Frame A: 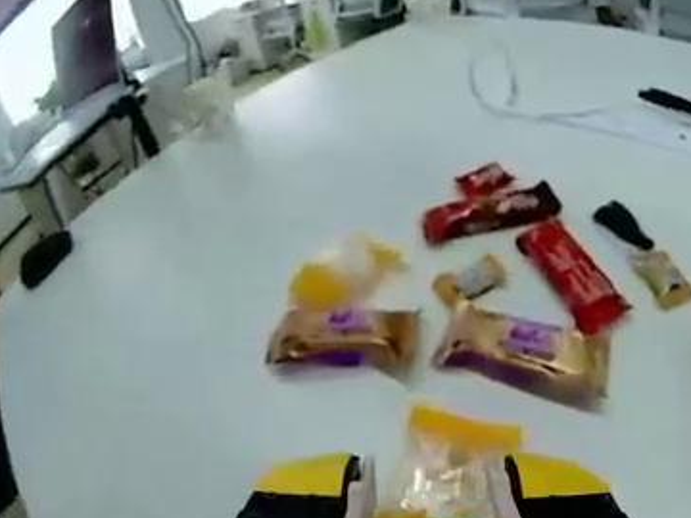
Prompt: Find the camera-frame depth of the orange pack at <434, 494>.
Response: about 0.151 m

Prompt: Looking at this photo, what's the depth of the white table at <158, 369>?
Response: about 0.253 m

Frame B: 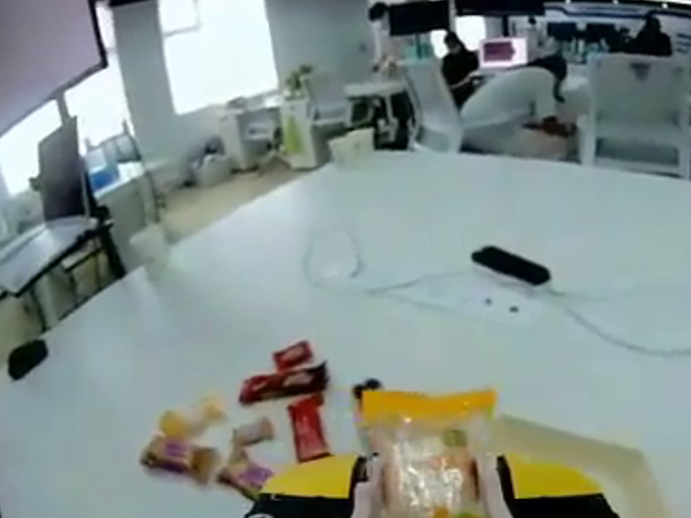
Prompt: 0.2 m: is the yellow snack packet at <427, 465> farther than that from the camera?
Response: no

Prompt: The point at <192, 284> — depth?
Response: about 0.663 m

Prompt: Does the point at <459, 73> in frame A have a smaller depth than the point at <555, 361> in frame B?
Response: no

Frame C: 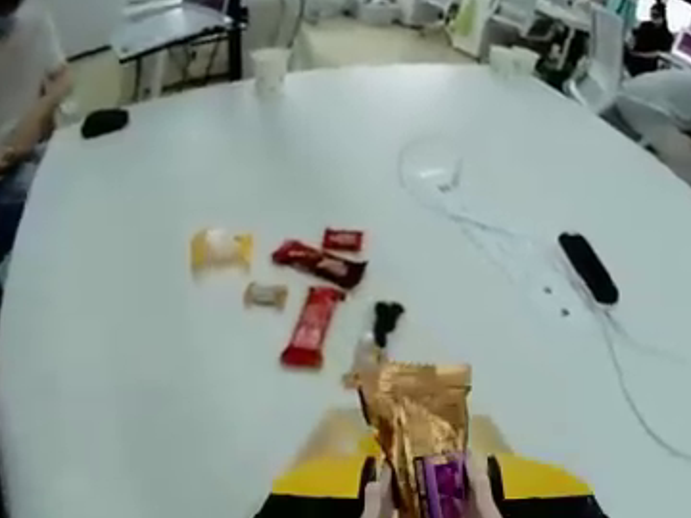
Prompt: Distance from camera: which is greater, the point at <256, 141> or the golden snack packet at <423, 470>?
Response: the point at <256, 141>

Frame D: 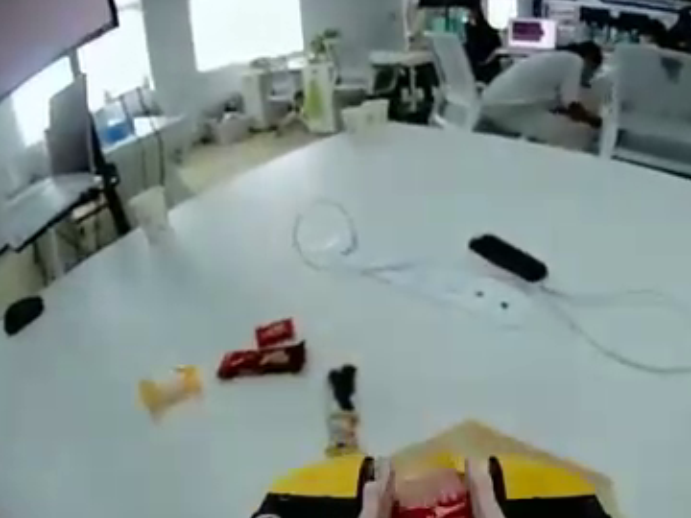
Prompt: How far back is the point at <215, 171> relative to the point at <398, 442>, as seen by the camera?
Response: about 3.453 m

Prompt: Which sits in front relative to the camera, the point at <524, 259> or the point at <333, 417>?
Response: the point at <333, 417>

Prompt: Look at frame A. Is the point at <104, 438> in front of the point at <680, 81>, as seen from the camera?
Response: yes

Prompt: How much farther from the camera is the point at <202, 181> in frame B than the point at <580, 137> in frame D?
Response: 2.977 m

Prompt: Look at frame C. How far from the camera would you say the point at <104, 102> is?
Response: about 2.588 m

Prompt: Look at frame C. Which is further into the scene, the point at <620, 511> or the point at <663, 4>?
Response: the point at <663, 4>

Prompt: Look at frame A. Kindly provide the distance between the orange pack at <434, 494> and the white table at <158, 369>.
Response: about 0.197 m

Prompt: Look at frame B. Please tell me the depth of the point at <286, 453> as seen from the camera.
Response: about 0.327 m

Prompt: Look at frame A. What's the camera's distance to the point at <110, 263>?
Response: about 0.383 m

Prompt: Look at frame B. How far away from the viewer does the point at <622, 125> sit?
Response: about 1.394 m

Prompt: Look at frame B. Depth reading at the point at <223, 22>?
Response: about 4.636 m

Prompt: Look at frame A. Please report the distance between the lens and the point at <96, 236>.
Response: about 0.448 m

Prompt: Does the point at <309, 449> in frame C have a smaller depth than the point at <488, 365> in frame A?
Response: no

